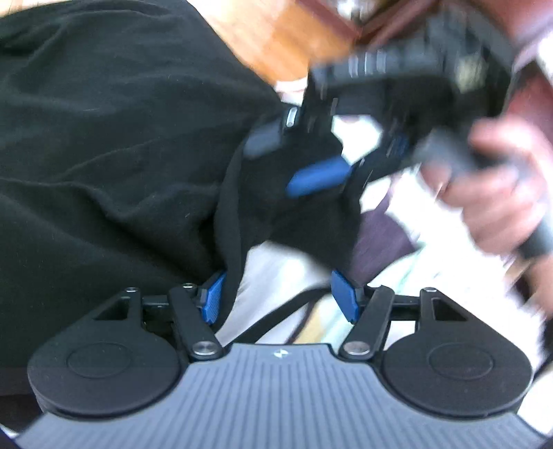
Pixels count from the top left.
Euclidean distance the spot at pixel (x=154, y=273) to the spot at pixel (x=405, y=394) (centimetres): 14.6
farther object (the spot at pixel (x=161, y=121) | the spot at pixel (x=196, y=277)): spot at pixel (x=161, y=121)
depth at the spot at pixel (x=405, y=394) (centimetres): 4.5
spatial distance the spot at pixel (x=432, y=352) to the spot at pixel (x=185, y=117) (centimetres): 23.8
